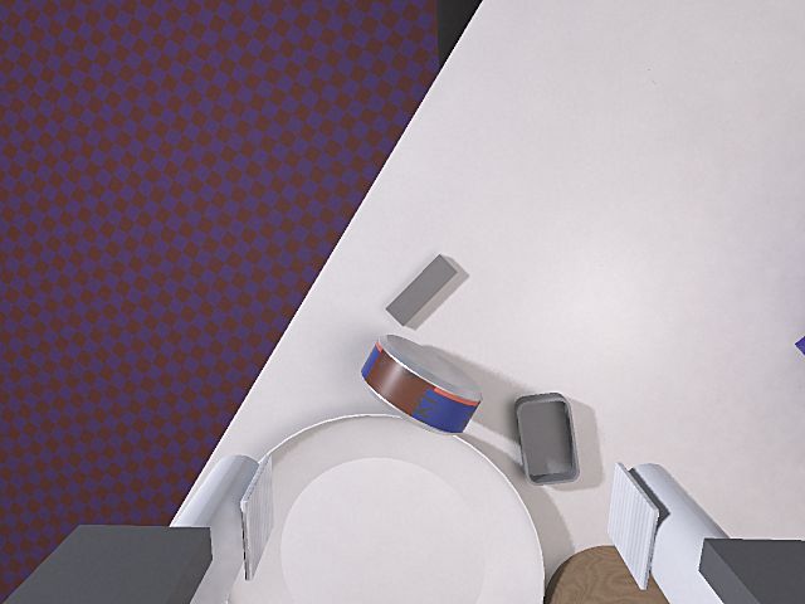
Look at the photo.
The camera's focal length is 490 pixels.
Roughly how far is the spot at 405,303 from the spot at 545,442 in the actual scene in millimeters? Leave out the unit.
156

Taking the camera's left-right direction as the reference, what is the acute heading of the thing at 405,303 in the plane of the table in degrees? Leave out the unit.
45

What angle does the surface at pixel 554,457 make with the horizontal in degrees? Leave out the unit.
0

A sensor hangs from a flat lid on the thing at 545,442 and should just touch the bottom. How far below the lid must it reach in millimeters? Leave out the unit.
14

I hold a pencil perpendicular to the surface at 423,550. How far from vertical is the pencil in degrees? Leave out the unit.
0

